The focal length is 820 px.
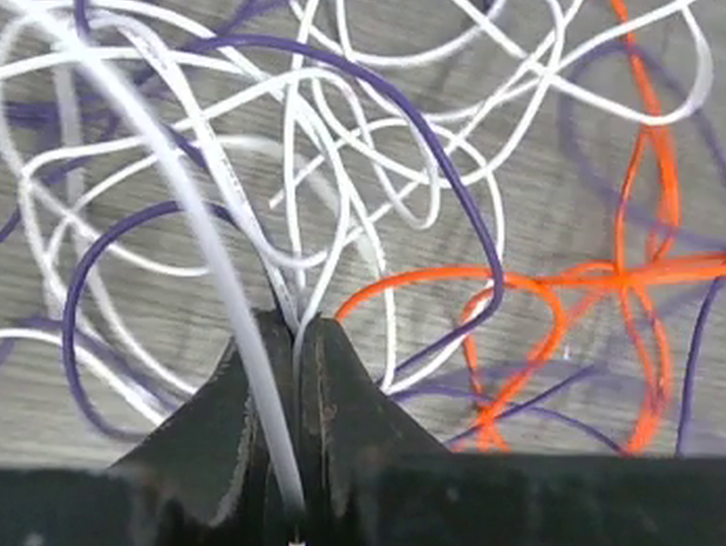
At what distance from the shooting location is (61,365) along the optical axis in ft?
0.632

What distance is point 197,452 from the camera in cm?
8.5

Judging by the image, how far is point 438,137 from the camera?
0.208 metres

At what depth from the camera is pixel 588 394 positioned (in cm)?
24.1

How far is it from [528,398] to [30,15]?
0.531ft

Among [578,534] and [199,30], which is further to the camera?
[199,30]

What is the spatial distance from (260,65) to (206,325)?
6.4 centimetres

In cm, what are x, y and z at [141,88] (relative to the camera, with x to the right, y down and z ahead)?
(-5.1, -4.2, 18.2)

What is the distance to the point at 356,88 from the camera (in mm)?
199

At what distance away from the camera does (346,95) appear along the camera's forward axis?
7.81 inches

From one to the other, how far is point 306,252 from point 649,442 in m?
0.123

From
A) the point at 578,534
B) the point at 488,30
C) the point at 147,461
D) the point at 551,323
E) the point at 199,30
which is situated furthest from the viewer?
the point at 551,323

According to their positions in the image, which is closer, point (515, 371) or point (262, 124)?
point (262, 124)

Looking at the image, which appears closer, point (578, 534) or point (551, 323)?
point (578, 534)

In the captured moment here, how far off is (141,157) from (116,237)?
20 millimetres

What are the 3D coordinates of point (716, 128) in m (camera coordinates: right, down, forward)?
(0.099, -0.041, 0.234)

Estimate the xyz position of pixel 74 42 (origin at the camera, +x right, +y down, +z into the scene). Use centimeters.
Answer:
(-6.4, -5.1, 17.6)

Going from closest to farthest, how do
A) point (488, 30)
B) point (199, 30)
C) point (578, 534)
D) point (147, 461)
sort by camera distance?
point (578, 534) < point (147, 461) < point (199, 30) < point (488, 30)

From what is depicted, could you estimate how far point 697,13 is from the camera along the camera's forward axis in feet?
0.733

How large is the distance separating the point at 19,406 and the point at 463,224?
11.9 centimetres

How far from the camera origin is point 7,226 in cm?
18.1

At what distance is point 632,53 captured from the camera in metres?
0.220

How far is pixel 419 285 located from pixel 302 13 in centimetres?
7.5
